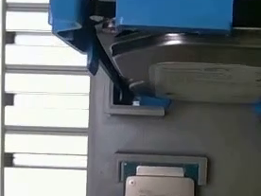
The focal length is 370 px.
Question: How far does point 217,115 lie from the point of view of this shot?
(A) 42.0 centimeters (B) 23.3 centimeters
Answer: (B) 23.3 centimeters

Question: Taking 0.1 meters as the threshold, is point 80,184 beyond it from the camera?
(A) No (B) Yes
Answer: (B) Yes

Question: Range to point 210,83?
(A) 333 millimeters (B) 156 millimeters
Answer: (B) 156 millimeters

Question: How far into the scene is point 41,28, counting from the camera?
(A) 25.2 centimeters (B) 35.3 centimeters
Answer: (A) 25.2 centimeters

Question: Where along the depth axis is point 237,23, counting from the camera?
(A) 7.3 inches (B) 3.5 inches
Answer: (B) 3.5 inches

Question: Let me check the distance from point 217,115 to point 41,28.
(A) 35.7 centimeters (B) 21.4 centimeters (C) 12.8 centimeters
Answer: (C) 12.8 centimeters

